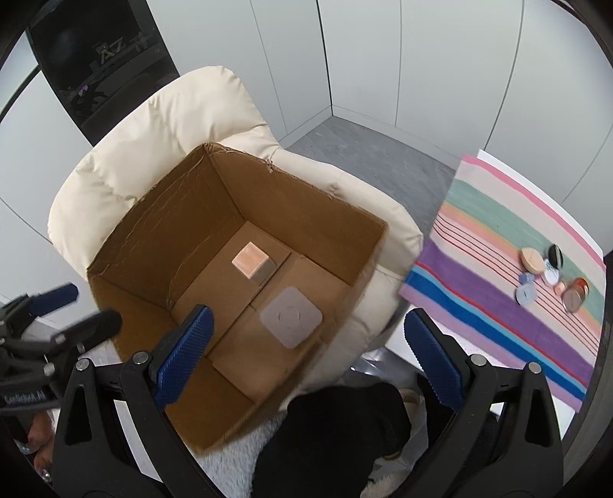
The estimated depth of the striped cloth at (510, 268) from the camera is 12.4 in.
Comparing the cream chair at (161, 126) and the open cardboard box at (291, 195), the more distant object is the cream chair.
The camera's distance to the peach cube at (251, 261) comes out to 15.3 in.
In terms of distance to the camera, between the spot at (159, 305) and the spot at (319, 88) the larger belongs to the spot at (319, 88).
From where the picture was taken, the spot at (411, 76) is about 30.2 in away.
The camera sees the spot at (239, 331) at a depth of 15.0 in.
